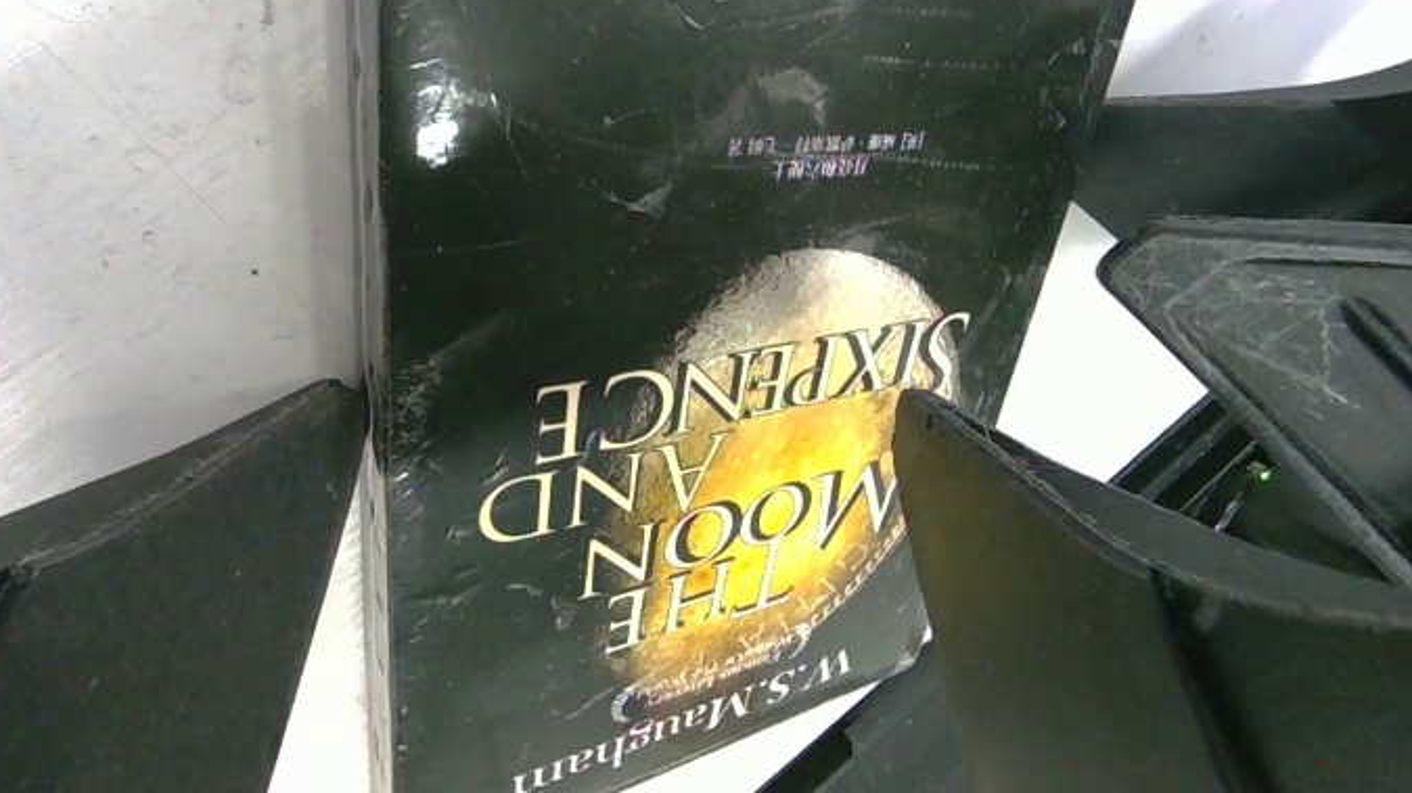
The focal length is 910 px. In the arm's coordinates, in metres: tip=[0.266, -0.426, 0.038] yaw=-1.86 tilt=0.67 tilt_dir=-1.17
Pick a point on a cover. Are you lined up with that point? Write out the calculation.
Cover: pixel (749, 3)
Spot straight below the gripper: (609, 389)
Gap right in the picture ≈ 0.024 m
Gap up in the picture ≈ 0.062 m
Picture right, in the arm's axes = (cos(yaw), sin(yaw)) = (cos(-1.86), sin(-1.86)) = (-0.285, -0.958)
Picture up, in the arm's axes = (-sin(yaw), cos(yaw)) = (0.958, -0.285)
Move = gap right × picture right + gap up × picture up = 0.024 × (-0.285, -0.958) + 0.062 × (0.958, -0.285) = (0.053, -0.041) m
Target = tip + move = (0.266, -0.426) + (0.053, -0.041) = (0.319, -0.467) m
Length of the move = √(0.053² + (-0.041)²) = 0.067 m
Lined up (within 0.02 m)? 0.067 ≥ 0.02, so no
